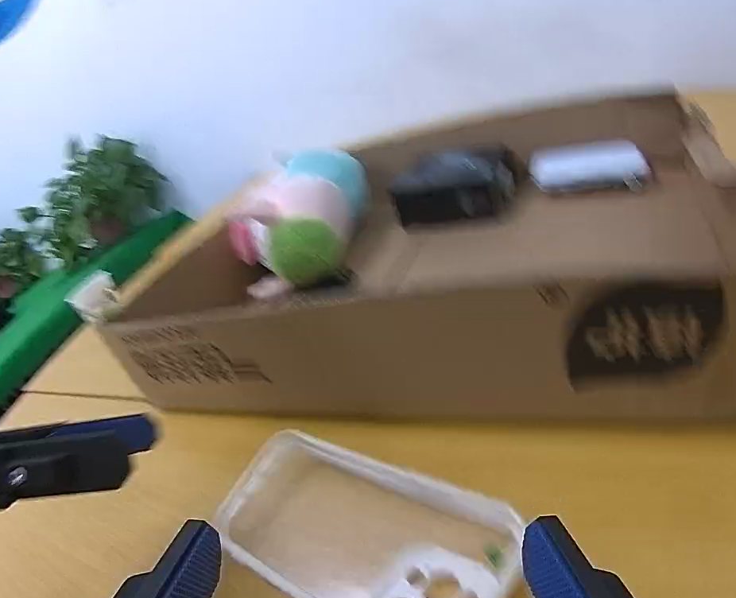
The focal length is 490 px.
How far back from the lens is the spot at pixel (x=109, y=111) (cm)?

The spot at pixel (x=109, y=111) lies at roughly 126.1 centimetres from the camera.

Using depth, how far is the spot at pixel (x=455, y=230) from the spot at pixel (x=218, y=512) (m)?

The estimated distance from the spot at pixel (x=218, y=512) to the spot at pixel (x=455, y=230) is 0.312 metres.

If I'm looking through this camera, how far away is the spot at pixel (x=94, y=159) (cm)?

From the lens, the spot at pixel (x=94, y=159) is about 124.2 centimetres away.

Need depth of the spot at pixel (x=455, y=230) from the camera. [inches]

The z-distance from the camera to the spot at pixel (x=455, y=230) is 17.3 inches.

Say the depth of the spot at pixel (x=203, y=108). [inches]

The range from the camera to the spot at pixel (x=203, y=108) is 45.2 inches.

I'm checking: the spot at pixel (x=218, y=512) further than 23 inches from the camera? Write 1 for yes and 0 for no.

0

